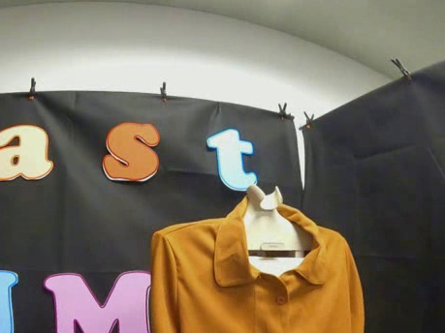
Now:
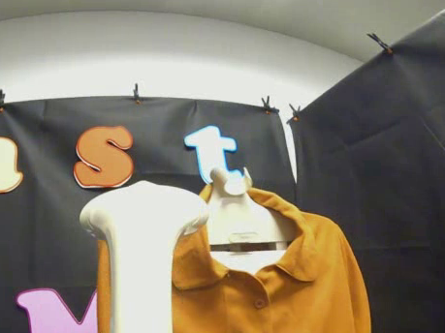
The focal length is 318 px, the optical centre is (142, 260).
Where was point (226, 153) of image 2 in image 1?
[243, 156]
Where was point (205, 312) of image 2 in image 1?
[238, 305]
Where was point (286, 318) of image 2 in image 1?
[300, 313]
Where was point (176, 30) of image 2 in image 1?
[203, 29]
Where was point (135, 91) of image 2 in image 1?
[162, 89]
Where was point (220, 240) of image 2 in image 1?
[253, 247]
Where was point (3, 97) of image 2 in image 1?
[34, 85]
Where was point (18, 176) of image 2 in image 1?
[49, 165]
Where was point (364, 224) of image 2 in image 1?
[362, 232]
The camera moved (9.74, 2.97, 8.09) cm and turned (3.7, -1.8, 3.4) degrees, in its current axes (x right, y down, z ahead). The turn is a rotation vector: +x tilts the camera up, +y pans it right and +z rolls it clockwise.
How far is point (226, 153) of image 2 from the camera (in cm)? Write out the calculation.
In image 1: (243, 156)
Lens distortion: too large to triangulate
Depth ≈ 107.7 cm
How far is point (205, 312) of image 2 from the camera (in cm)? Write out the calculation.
In image 1: (238, 305)
Lens distortion: too large to triangulate
Depth ≈ 41.5 cm
